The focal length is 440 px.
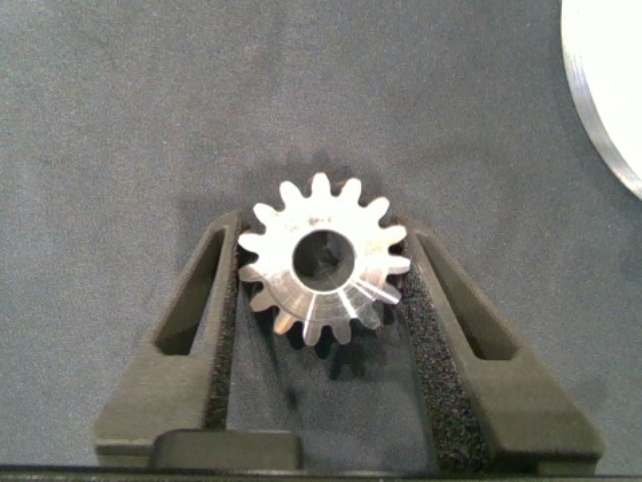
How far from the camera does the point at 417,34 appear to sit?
0.408 ft

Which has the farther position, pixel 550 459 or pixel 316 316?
pixel 316 316

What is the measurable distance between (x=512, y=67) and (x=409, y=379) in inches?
3.76

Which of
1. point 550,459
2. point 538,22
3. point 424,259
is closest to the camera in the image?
point 550,459

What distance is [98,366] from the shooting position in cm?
11.8

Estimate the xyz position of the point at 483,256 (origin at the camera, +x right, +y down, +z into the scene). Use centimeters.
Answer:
(4.7, 0.5, 13.3)

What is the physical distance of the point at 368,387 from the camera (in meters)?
0.13

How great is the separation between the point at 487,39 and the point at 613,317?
0.09m

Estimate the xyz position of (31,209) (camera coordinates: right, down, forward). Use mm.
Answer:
(-80, -9, 112)

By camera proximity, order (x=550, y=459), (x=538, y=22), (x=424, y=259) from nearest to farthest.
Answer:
(x=550, y=459)
(x=424, y=259)
(x=538, y=22)

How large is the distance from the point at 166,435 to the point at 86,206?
0.08 metres

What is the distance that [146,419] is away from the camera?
63 mm

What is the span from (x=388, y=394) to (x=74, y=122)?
0.12 meters

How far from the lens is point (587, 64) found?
128 mm

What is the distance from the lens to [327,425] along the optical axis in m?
0.13

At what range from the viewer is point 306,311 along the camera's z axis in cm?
11.0

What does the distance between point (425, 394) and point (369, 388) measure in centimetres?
3.6

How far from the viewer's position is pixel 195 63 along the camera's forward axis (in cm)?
11.6

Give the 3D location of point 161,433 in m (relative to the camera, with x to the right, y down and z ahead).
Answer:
(-0.024, 0.028, 0.062)

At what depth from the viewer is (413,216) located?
0.419 ft

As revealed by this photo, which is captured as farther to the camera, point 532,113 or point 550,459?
point 532,113

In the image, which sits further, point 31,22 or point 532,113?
point 532,113
